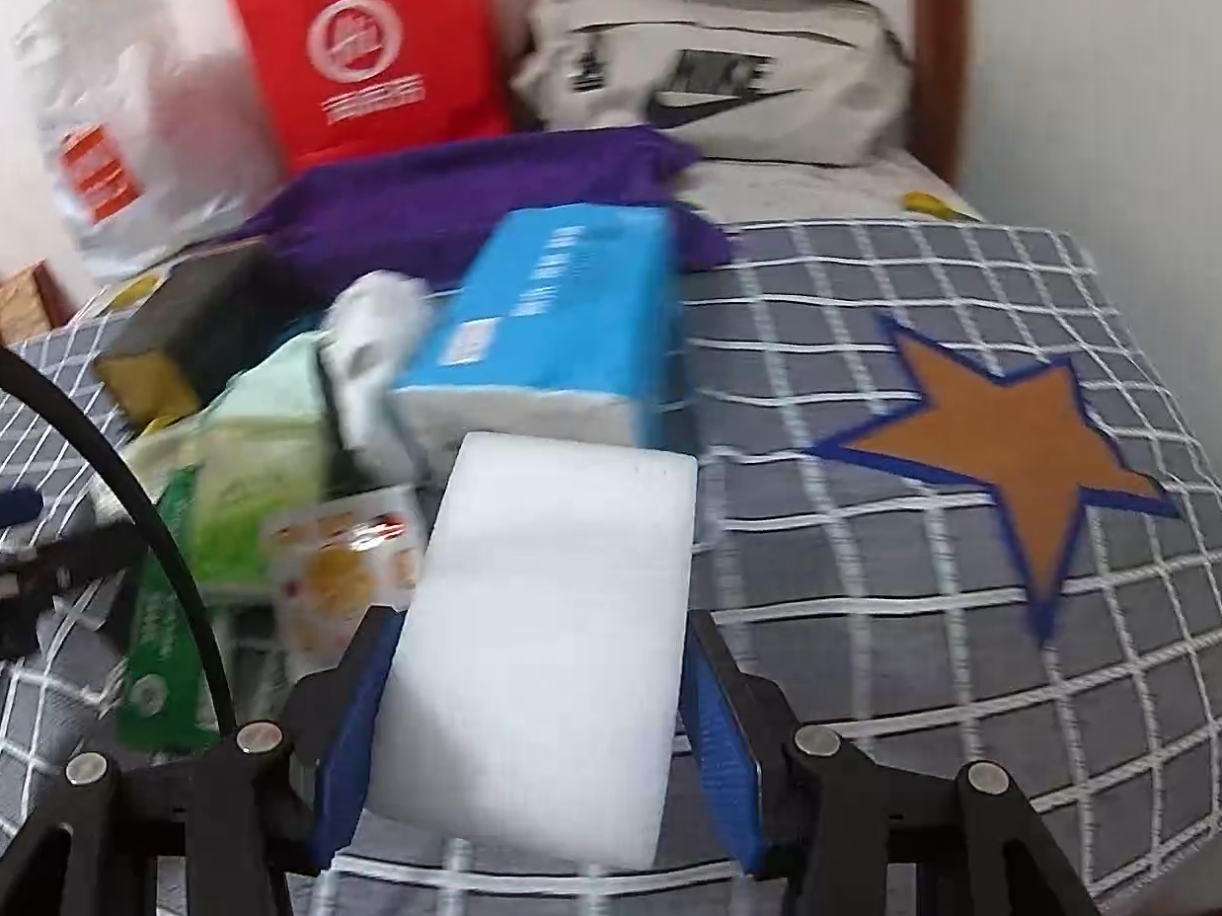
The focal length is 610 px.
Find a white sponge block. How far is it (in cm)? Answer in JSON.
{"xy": [534, 680], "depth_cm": 9.9}
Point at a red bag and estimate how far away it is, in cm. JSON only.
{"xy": [369, 25], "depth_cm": 42.1}
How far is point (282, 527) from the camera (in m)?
0.201
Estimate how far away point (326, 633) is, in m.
0.193
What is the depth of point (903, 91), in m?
0.453
